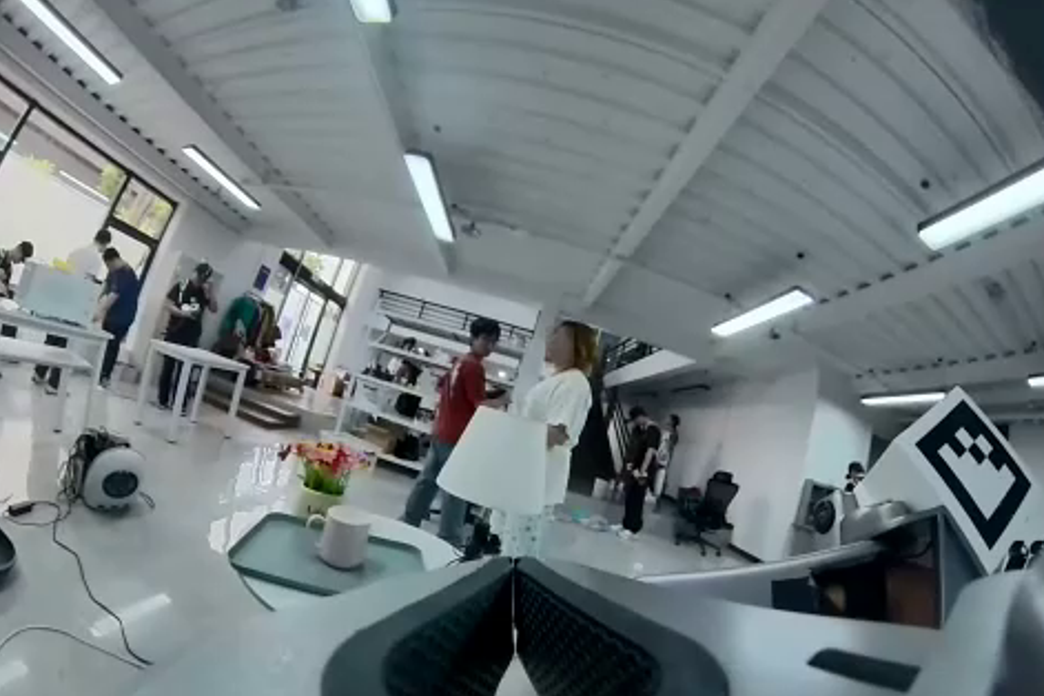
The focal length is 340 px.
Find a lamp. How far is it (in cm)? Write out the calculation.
Pixel: (497, 459)
Edge pixels: (487, 507), (512, 415)
Apparent size = √((512 − 487)² + (507 − 415)²) = 95 px
True size ≈ 17.0 cm
Distance = focal length × true size ÷ apparent size = 340 × 17.0 ÷ 95 = 60.8 cm
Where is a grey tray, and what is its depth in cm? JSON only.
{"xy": [275, 550], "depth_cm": 48.7}
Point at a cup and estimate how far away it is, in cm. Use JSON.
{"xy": [344, 526], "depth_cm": 51.6}
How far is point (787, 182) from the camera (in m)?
1.537
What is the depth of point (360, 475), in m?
3.186
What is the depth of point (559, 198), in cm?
254.4
